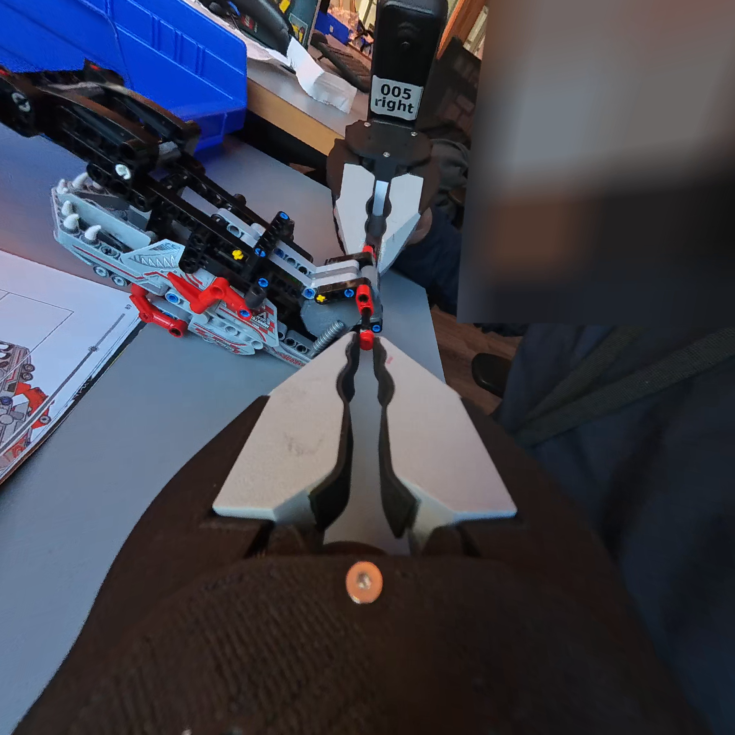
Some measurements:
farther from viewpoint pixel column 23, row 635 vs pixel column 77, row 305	Pixel column 77, row 305.
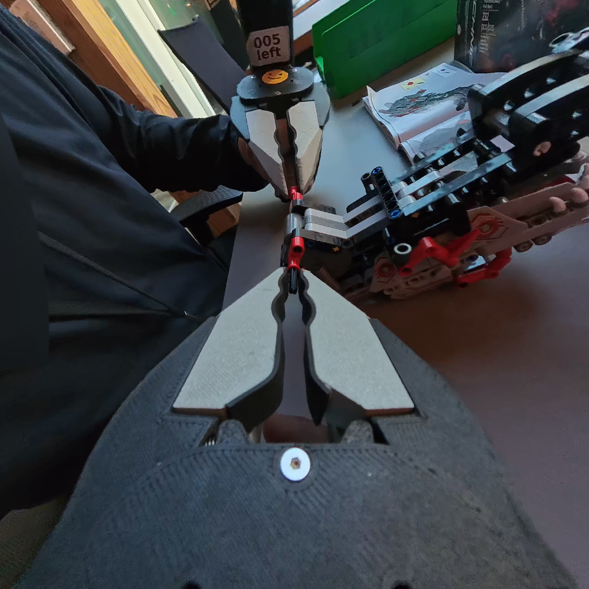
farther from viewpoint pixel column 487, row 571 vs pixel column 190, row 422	Pixel column 190, row 422.
